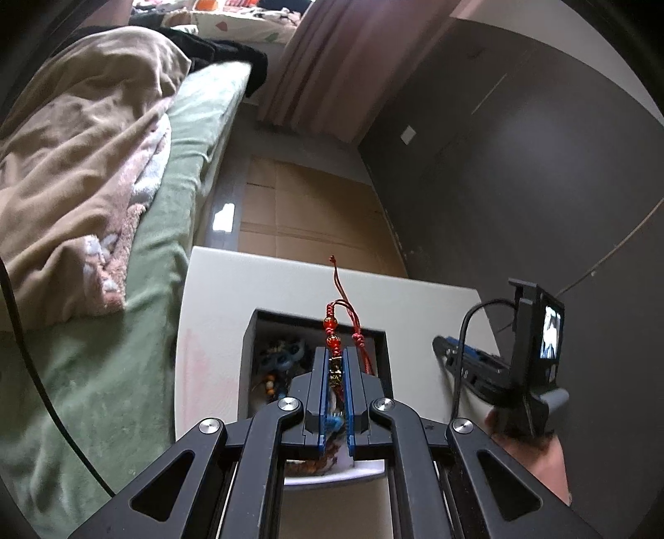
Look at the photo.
The vector from the surface at 147,207 to the surface at 380,247 has a length of 0.956 metres.
Looking through the camera, the surface at 306,347 is about 0.185 metres away.
From the viewpoint of this photo, the surface at 312,296 is 0.257 metres away.
From the viewpoint, the surface at 380,247 is farther than the surface at 277,343 by approximately 0.898 metres.
The estimated depth of the surface at 286,346 from the camera is 0.180 metres.
